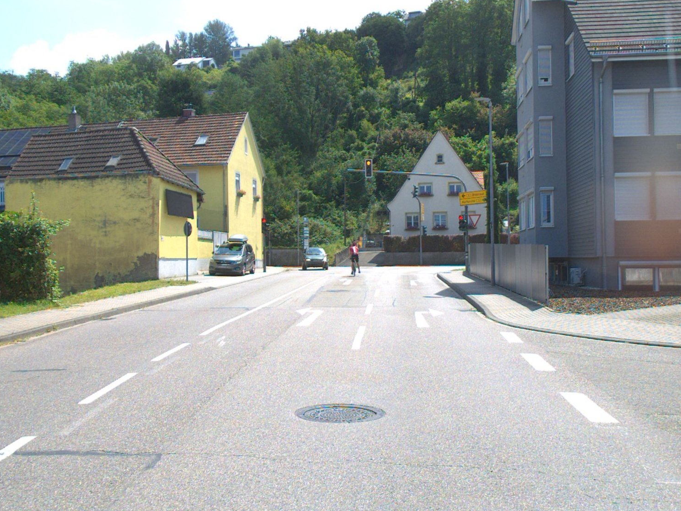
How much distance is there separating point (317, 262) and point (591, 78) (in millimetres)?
25878

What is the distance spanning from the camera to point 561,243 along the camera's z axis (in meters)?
28.8

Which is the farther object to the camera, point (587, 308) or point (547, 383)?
point (587, 308)

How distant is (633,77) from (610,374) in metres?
17.9

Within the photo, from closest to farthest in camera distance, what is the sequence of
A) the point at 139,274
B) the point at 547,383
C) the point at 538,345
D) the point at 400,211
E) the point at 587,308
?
1. the point at 547,383
2. the point at 538,345
3. the point at 587,308
4. the point at 139,274
5. the point at 400,211

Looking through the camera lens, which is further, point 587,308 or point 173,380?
point 587,308

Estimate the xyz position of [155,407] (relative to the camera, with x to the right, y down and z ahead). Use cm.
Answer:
(-183, 143, 738)

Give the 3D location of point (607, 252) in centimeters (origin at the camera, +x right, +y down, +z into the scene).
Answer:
(877, -8, 2439)

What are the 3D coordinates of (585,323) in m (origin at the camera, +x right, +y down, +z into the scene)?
(4.89, 1.30, 14.85)

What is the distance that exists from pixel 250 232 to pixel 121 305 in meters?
30.1

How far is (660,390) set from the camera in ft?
26.7

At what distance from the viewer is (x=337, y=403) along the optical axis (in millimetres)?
7418

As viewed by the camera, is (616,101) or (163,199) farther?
(163,199)

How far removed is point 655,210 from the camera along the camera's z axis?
2424 cm

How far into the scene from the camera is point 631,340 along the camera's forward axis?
1259 centimetres

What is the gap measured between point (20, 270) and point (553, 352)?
13.2 meters

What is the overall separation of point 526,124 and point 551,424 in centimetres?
2504

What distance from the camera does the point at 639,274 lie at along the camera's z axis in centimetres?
2440

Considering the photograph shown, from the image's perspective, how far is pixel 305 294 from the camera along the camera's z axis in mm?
24274

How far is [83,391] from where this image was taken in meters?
8.16

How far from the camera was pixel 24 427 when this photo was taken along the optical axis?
6.62 meters

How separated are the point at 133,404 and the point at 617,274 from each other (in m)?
20.3

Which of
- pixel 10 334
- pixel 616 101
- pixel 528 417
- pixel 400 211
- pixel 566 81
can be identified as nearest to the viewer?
pixel 528 417
